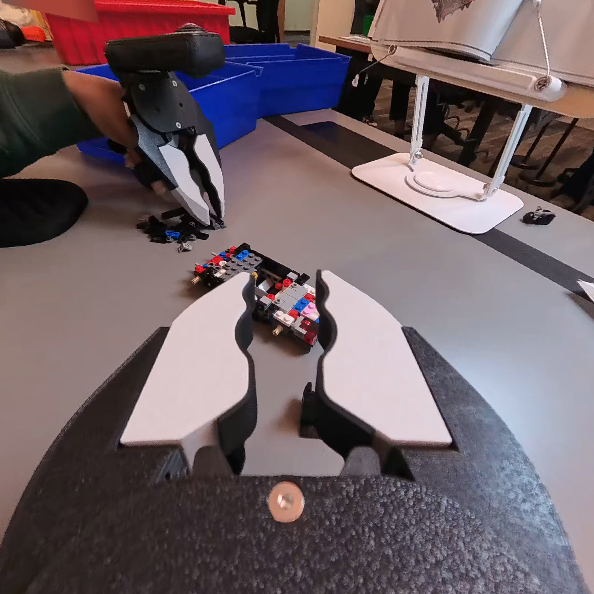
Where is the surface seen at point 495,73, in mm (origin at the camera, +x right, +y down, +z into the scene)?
(200, -226, 304)

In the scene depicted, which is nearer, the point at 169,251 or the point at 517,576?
the point at 517,576

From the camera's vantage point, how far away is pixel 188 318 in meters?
0.10

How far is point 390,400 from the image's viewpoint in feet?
0.24

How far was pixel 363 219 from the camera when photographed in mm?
396

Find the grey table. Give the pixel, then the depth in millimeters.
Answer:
[411, 266], 335 millimeters

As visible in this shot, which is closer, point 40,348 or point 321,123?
point 40,348

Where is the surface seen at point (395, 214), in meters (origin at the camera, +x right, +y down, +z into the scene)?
(0.135, -0.114, 0.411)

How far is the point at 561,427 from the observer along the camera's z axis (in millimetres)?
220

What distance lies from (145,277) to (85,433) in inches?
10.06

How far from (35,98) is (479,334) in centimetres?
48.1

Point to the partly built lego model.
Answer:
(262,294)

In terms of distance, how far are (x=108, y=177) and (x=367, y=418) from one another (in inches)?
19.81

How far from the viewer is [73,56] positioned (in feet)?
2.02

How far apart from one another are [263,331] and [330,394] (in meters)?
0.19

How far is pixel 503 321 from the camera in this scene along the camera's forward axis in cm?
28.8

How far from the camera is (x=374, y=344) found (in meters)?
0.09

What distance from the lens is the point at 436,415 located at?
2.72 inches

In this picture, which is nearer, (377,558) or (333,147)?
(377,558)
